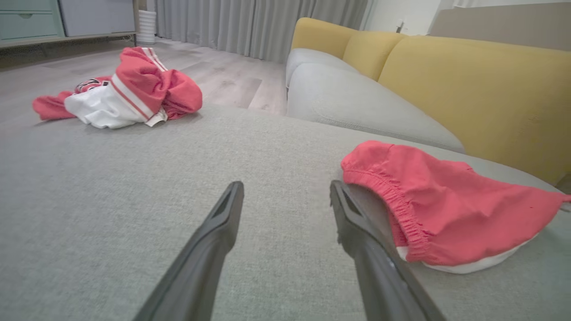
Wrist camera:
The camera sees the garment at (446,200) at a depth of 0.7ft.
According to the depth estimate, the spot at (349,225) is 0.3ft from the camera.
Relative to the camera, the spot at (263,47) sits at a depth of 11.2ft.
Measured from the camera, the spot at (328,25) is 8.3ft away.
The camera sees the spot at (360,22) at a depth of 10.6ft.
